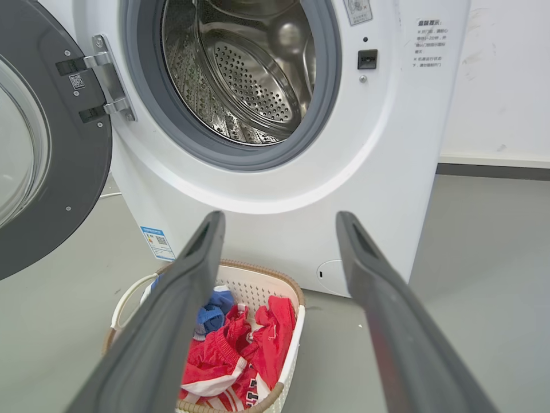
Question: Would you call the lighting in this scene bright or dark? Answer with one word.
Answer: Bright

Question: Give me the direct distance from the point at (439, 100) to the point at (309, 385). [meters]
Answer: Around 0.496 meters.

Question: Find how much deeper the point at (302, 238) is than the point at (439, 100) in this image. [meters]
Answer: 0.208 meters behind.

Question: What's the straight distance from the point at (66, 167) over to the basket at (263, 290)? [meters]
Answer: roughly 0.403 meters

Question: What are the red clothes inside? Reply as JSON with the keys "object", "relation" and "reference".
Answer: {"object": "red clothes", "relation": "in", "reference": "basket"}

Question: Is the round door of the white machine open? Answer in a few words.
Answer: Yes, it is open.

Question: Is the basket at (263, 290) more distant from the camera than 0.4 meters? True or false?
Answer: True

